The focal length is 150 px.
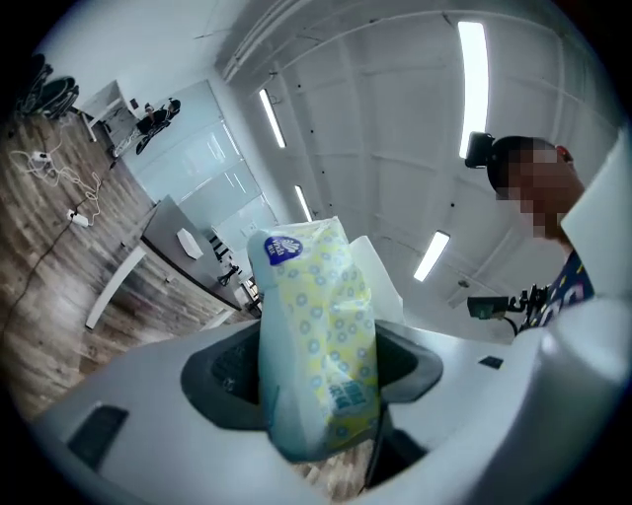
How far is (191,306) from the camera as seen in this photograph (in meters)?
1.443

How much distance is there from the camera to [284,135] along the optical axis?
10.635 feet

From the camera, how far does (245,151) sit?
10.065 ft

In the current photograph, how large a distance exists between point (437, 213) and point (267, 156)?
4.119 meters

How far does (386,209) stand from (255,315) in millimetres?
4041

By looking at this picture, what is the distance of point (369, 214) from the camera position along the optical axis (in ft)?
11.587

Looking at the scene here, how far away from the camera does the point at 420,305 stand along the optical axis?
11.893 feet

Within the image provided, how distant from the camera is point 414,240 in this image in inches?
117.51

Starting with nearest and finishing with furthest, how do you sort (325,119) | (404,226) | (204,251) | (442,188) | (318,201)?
1. (204,251)
2. (442,188)
3. (325,119)
4. (404,226)
5. (318,201)

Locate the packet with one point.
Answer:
(316,336)

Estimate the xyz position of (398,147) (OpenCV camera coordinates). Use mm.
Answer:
(1358, -1684, 1990)

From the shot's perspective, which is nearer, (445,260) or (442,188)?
(442,188)

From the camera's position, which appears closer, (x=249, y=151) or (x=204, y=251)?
(x=204, y=251)

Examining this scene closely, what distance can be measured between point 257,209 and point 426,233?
421.7 centimetres

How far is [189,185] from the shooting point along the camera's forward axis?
256.9 cm

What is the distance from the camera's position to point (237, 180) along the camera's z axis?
3.282m

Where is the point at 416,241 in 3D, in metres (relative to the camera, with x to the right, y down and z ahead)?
(2.235, -0.188, 2.961)

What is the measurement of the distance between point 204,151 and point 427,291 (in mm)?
6360
